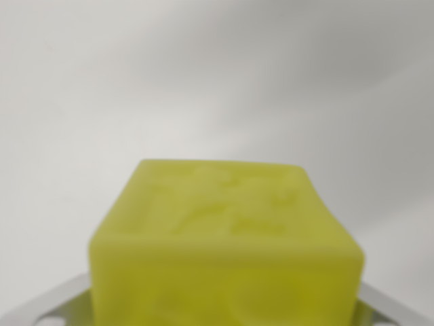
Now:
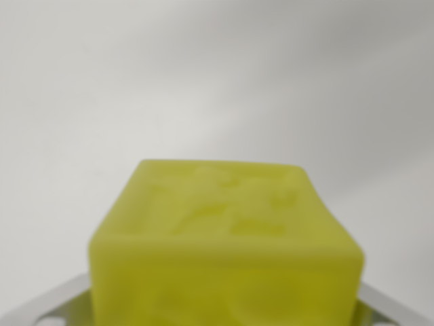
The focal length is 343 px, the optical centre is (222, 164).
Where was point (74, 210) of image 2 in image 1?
[41, 244]
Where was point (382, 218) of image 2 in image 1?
[415, 252]
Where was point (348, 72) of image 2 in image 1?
[378, 75]
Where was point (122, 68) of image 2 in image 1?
[95, 71]
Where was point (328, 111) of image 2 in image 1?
[353, 123]
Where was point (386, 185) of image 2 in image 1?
[422, 213]
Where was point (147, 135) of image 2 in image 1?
[128, 153]
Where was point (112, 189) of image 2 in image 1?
[86, 218]
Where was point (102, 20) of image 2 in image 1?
[68, 10]
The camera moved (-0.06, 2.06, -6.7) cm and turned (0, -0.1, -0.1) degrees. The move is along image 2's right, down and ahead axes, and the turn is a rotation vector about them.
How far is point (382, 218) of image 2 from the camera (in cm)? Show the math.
Same point in image 1: (415, 252)
Lens distortion: small
With the camera's turn undone = (415, 252) rotated by (0, 0.1, 0.1) degrees = (416, 252)
Disparity in x = 416 - 382 = 34 px
Pixels from centre = 416 - 222 = 194 px
Depth = (focal length * move right - pixels from centre * move ahead) / disparity = (343 * (-0.06) - 194 * (-6.7)) / 34 = (-20.58 - (-1299.8)) / 34 = 1279.22 / 34 = 37.6 cm
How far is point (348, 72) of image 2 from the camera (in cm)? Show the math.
Same point in image 1: (378, 75)
Lens distortion: small
With the camera's turn undone = (378, 75) rotated by (0, 0.1, 0.1) degrees = (379, 75)
Disparity in x = 379 - 348 = 31 px
Pixels from centre = 379 - 222 = 157 px
Depth = (focal length * move right - pixels from centre * move ahead) / disparity = (343 * (-0.06) - 157 * (-6.7)) / 31 = (-20.58 - (-1051.9)) / 31 = 1031.32 / 31 = 33.3 cm
